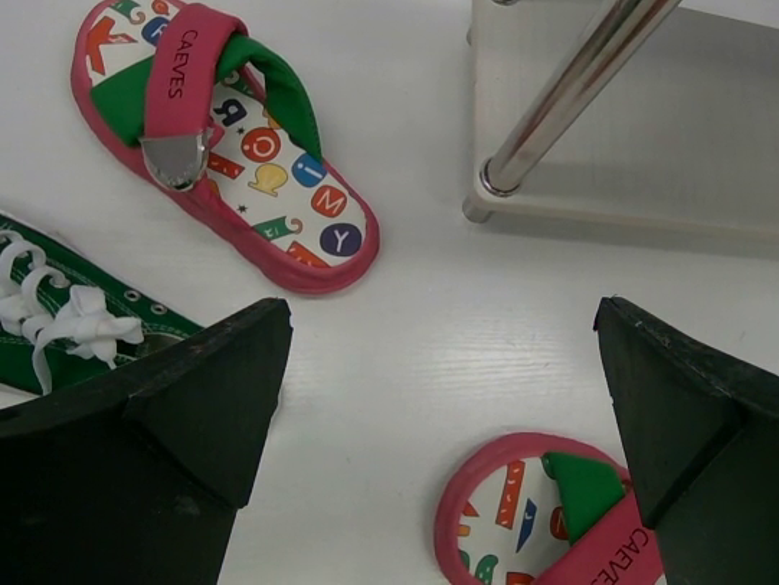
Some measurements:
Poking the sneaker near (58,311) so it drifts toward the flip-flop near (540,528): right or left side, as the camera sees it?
left

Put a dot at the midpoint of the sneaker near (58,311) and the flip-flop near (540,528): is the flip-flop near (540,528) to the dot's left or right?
right

